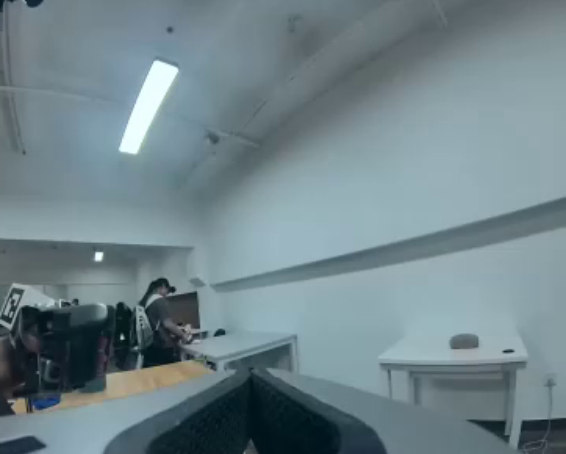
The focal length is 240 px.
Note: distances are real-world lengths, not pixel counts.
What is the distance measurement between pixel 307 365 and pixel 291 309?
2.228 feet

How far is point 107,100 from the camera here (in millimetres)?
1866

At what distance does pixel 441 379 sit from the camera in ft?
4.78

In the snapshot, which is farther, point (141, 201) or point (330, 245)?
point (141, 201)

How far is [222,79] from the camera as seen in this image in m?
2.23

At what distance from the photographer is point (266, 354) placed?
9.305 ft

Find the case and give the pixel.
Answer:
(466, 342)

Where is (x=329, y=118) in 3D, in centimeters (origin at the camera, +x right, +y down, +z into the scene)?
(49.5, -113.9, 240.6)

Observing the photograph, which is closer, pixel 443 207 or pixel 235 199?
pixel 443 207

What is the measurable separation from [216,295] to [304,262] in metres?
2.06

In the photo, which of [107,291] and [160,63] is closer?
[160,63]

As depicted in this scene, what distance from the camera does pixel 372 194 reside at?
2.02 meters

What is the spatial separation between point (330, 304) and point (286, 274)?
2.224 feet

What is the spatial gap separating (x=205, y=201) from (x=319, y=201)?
7.854ft

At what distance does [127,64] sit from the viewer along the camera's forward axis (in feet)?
5.80

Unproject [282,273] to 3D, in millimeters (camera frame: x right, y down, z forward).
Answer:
(-4, 561, 2834)

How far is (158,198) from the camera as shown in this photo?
11.913ft

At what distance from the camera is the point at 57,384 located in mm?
174
